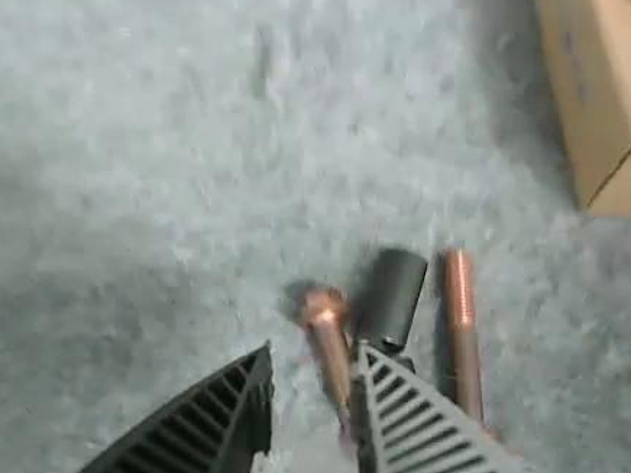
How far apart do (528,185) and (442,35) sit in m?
0.08

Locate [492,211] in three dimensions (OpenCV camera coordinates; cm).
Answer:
(6.6, -0.9, 24.8)

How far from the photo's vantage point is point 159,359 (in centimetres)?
23.1

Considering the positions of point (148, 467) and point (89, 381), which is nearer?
point (148, 467)

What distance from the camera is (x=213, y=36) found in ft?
0.95

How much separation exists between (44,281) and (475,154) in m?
0.17

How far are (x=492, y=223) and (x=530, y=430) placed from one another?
0.07m

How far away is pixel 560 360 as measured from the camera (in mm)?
224

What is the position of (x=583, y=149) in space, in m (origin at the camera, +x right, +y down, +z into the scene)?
(0.095, -0.031, 0.236)

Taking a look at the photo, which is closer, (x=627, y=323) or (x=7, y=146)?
(x=627, y=323)

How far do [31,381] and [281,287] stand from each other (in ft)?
0.32

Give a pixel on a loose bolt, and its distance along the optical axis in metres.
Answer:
(330, 343), 0.221 metres

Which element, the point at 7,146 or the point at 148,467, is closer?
the point at 148,467

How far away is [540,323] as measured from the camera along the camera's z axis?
0.23m

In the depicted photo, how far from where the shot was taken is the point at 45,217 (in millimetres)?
257

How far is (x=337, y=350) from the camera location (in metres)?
0.22

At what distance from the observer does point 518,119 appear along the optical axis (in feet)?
0.87

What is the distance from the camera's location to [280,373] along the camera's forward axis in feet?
0.74
